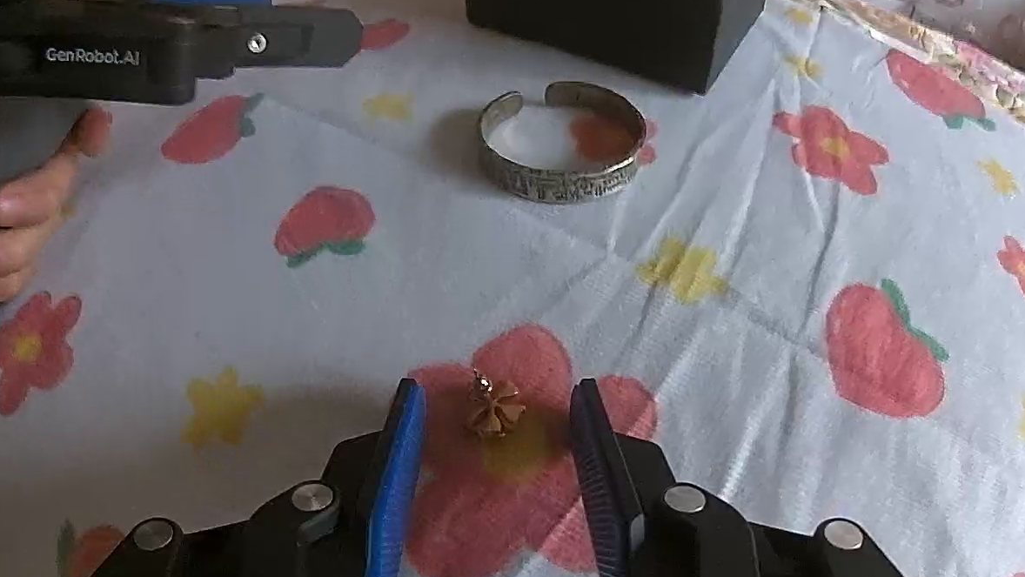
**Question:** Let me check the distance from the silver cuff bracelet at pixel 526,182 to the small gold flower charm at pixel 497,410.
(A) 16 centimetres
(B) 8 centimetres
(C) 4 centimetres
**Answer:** (B)

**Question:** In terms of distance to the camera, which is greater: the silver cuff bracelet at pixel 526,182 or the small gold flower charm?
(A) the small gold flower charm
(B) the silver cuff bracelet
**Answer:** (B)

